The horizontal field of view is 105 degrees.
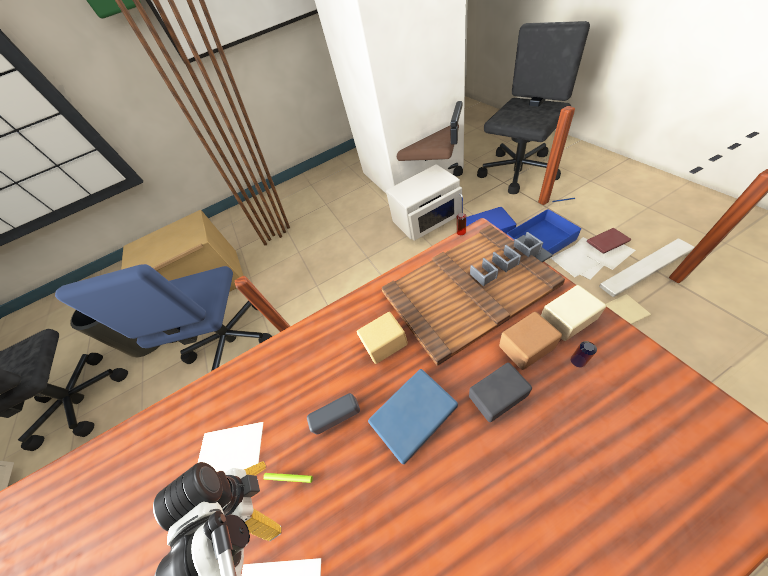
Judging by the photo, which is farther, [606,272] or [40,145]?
[40,145]

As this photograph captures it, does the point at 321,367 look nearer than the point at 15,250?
Yes

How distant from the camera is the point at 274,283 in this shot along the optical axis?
236.8cm

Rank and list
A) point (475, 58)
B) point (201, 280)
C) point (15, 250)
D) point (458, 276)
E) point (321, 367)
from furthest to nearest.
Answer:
1. point (475, 58)
2. point (15, 250)
3. point (201, 280)
4. point (458, 276)
5. point (321, 367)

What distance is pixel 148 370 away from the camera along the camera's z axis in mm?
2098

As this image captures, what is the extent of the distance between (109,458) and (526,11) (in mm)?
3929

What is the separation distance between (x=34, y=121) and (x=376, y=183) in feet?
8.235

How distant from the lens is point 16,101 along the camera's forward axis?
1989 millimetres

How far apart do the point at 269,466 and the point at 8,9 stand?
3162 millimetres

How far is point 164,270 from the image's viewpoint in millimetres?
2043

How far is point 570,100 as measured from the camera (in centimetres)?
259.0

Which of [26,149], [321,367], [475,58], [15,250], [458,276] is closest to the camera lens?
[321,367]

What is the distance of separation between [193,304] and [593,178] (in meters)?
2.921

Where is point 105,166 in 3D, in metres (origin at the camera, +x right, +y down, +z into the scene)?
(-2.267, -0.989, 2.416)

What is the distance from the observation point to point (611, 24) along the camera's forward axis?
208.4 cm

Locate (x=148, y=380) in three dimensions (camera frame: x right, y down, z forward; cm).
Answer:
(-162.3, 63.8, 204.6)

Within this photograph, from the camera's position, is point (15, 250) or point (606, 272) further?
point (15, 250)

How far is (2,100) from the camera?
6.427 feet

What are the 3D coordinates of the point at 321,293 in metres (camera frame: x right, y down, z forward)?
(-0.464, 0.041, 2.205)

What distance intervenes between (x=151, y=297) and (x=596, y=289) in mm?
2385

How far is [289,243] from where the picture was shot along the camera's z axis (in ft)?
8.638

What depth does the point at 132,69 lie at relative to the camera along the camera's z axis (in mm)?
2250

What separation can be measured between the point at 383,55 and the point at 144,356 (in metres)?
2.643
